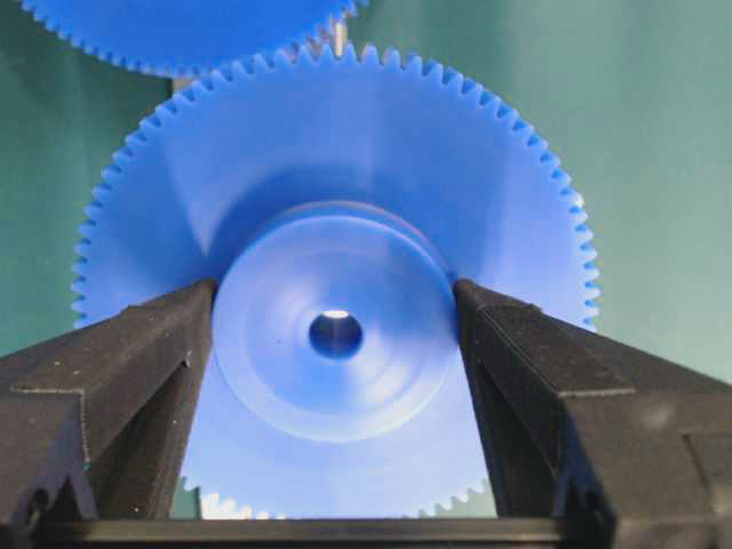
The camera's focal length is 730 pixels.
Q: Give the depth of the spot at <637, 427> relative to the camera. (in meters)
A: 0.092 meters
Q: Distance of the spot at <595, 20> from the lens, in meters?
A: 0.263 meters
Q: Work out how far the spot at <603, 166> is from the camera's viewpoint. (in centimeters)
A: 27.0 centimeters
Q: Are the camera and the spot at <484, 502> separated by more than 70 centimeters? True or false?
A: False
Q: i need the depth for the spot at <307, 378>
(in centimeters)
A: 16.4 centimeters
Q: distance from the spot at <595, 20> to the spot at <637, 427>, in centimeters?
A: 21.1 centimeters
